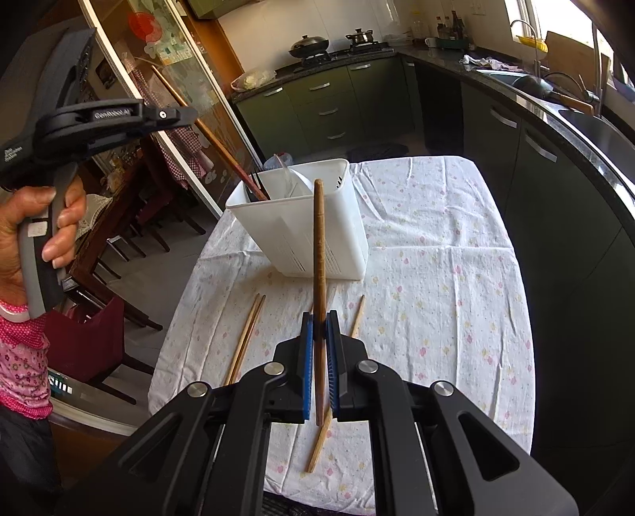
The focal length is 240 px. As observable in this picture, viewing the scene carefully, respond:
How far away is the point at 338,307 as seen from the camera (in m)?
0.33

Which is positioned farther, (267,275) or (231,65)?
(231,65)

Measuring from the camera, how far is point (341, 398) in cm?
6.7

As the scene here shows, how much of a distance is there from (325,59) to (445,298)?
194.2 cm

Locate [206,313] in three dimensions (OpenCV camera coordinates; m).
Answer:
(-0.196, 0.092, 0.402)

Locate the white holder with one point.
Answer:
(309, 234)

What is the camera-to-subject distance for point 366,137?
1.79 meters

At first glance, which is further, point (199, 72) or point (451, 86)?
point (199, 72)

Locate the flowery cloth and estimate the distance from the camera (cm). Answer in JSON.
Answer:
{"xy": [436, 285], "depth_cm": 29.5}

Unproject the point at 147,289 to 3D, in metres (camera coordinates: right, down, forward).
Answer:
(-1.522, 0.247, 1.819)

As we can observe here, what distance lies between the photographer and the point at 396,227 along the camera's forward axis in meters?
0.37

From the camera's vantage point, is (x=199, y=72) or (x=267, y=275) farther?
(x=199, y=72)

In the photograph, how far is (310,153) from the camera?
76.22 inches

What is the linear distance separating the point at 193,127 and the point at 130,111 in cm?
132.9

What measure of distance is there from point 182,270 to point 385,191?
1.79 metres

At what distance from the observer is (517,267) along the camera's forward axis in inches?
10.21

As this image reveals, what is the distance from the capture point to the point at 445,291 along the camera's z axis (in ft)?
0.94

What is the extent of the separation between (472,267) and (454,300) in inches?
2.31

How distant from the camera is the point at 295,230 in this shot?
276 millimetres
